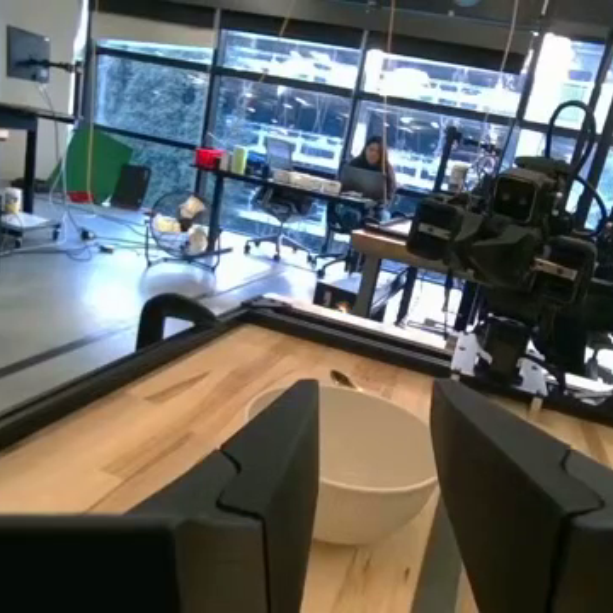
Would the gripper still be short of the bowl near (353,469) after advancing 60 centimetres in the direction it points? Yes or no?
No

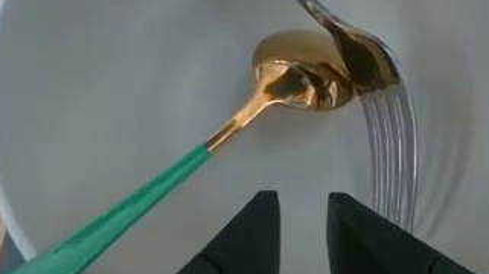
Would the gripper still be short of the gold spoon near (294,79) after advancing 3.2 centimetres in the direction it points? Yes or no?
Yes

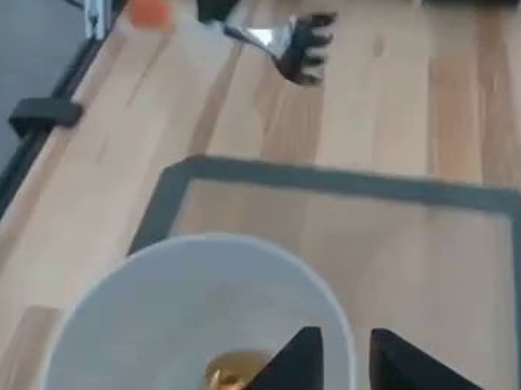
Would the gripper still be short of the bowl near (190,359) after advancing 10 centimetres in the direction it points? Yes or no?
Yes

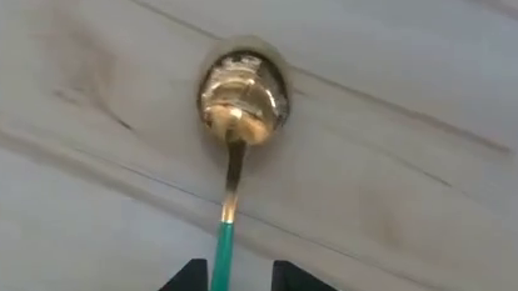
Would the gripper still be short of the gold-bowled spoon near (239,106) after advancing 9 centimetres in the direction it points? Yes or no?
No

